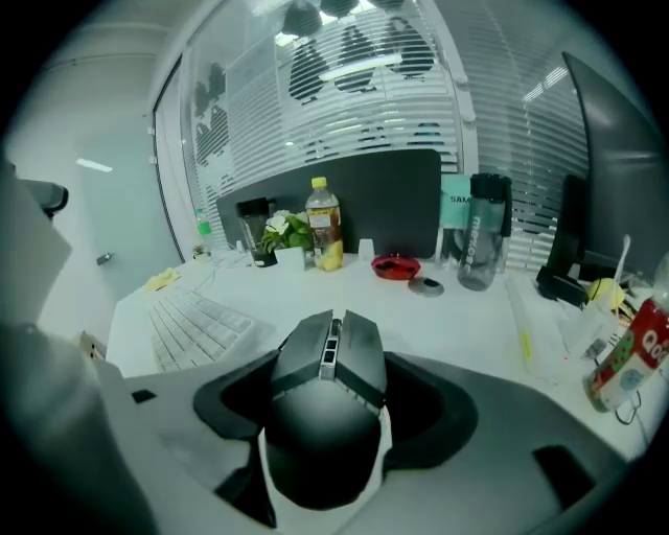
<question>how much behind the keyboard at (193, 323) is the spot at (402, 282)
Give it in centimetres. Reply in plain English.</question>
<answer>The distance from the camera to the spot at (402, 282) exceeds that to the keyboard at (193, 323) by 10.5 cm.</answer>
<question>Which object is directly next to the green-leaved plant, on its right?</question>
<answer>A bottle with a yellow cap is next to the plant.</answer>
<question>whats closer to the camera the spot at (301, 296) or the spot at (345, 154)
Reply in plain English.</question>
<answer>Looking at the spot at (301, 296) and the spot at (345, 154), the camera sits closer to the spot at (301, 296).</answer>
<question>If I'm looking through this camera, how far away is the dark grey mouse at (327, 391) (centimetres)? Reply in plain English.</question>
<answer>Relative to the camera, the dark grey mouse at (327, 391) sits at a depth of 7.2 cm.</answer>
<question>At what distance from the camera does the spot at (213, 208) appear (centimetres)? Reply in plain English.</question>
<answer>The z-distance from the camera to the spot at (213, 208) is 67.3 cm.</answer>
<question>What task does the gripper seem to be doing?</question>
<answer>It seems to be picking up or moving a computer mouse on the desk.</answer>
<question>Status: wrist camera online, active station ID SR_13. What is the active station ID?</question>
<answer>SR_13</answer>
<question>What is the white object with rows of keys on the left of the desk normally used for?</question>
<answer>Typing on a computer</answer>
